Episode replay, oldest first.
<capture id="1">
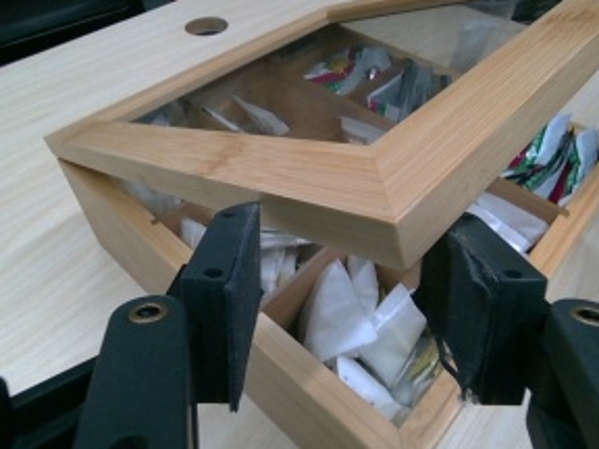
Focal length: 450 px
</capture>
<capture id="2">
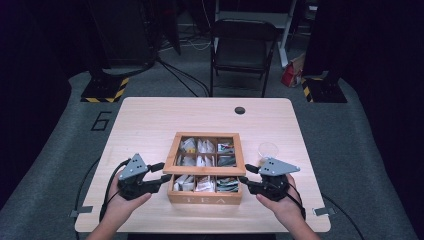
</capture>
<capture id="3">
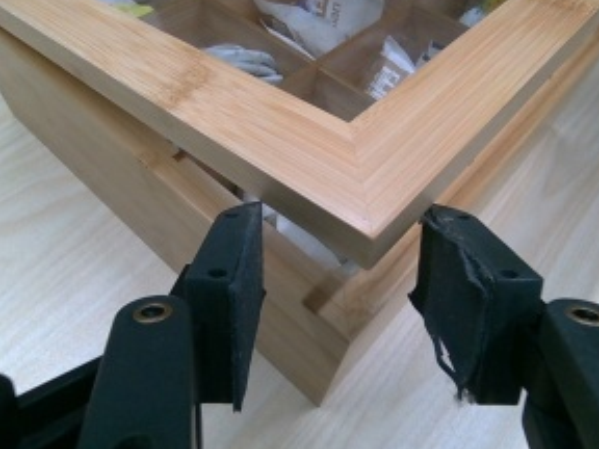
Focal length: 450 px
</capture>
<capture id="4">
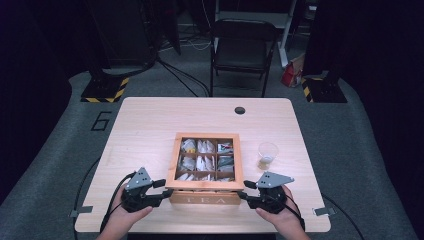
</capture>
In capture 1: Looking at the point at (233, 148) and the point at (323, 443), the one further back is the point at (323, 443).
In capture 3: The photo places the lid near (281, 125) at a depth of 10.1 centimetres.
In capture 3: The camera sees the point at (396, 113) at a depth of 10.5 centimetres.
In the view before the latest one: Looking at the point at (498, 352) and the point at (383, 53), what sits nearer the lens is the point at (498, 352).
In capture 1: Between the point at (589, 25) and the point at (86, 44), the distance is 49.1 centimetres.
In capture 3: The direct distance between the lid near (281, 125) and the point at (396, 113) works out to 2.7 centimetres.
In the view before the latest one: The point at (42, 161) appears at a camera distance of 23.7 centimetres.
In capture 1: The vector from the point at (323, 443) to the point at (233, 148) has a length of 12.4 centimetres.
